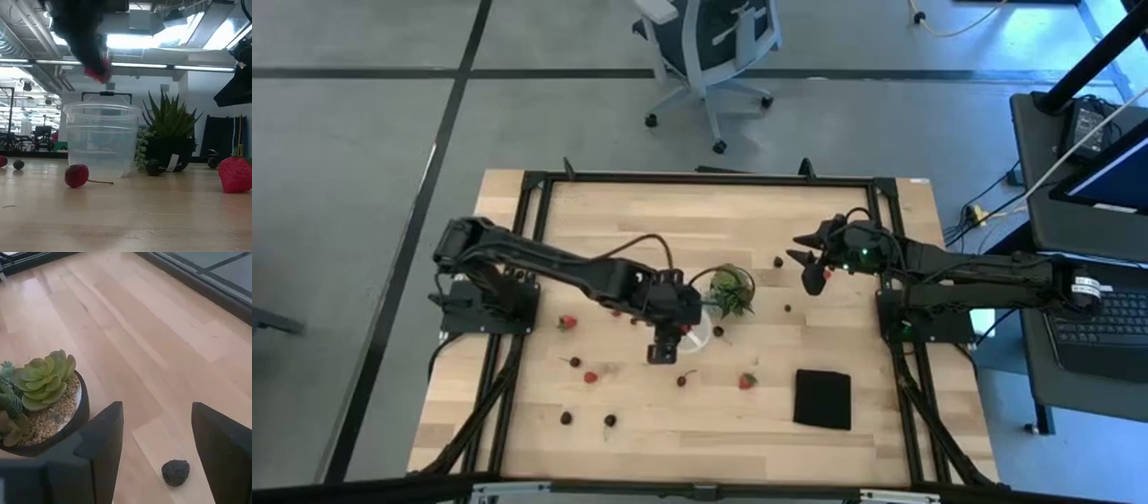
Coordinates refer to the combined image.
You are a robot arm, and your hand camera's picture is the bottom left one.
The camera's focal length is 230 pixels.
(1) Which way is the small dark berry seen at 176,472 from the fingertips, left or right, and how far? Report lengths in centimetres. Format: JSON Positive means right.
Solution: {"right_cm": 2.4}
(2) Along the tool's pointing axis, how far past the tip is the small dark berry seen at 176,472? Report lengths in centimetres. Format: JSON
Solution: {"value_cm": 7.0}
